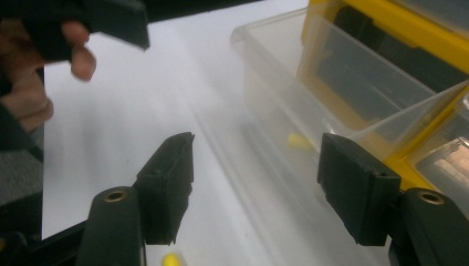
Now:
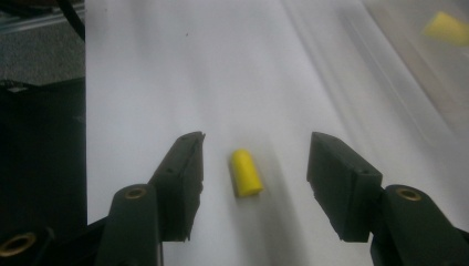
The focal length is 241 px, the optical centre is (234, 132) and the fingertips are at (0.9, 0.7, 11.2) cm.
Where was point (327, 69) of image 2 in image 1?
[234, 173]
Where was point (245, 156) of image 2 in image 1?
[173, 259]
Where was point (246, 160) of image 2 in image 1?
[173, 263]
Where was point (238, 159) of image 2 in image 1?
[167, 262]
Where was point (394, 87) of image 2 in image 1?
[282, 180]
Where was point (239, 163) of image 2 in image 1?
out of view
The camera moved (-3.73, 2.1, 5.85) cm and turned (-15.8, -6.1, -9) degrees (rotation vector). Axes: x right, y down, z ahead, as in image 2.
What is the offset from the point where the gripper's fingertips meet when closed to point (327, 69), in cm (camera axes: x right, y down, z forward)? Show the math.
In image 1: (234, 173)
Lens distortion: small
With the camera's turn undone = (234, 173) rotated by (15.8, 6.1, 9) degrees = (259, 108)
Parallax in x = 259 − 327 = -68 px
Pixels from centre = 259 − 234 = 25 px
Depth = (focal length × move right − pixels from centre × move ahead) ÷ parallax = (241 × (-3.73) − 25 × 5.85) ÷ (-68) = (-898.93 − 146.25) ÷ (-68) = -1045.18 ÷ (-68) = 15.4 cm
Right of the camera = (x − centre x) × depth ÷ focal length = (327 − 234) × 15.4 ÷ 241 = 5.9 cm
Down from the camera = (y − centre y) × depth ÷ focal length = (69 − 132) × 15.4 ÷ 241 = -4.0 cm
From the fingertips = (right, down, depth) − fingertips = (5.9, -4.0, 15.4) − (0.9, 0.7, 11.2) = (5.0, -4.7, 4.2) cm
Between the fingers? no
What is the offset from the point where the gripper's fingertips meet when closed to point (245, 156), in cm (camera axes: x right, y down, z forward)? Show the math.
In image 1: (173, 259)
Lens distortion: small
With the camera's turn undone = (173, 259) rotated by (15.8, 6.1, 9) degrees = (192, 174)
Parallax in x = 192 − 245 = -53 px
Pixels from centre = 192 − 234 = -42 px
Depth = (focal length × move right − pixels from centre × move ahead) ÷ parallax = (241 × (-3.73) − (-42) × 5.85) ÷ (-53) = (-898.93 − (-245.7)) ÷ (-53) = -653.23 ÷ (-53) = 12.3 cm
Right of the camera = (x − centre x) × depth ÷ focal length = (245 − 234) × 12.3 ÷ 241 = 0.6 cm
Down from the camera = (y − centre y) × depth ÷ focal length = (156 − 132) × 12.3 ÷ 241 = 1.2 cm
From the fingertips = (right, down, depth) − fingertips = (0.6, 1.2, 12.3) − (0.9, 0.7, 11.2) = (-0.3, 0.5, 1.1) cm
Between the fingers? maybe
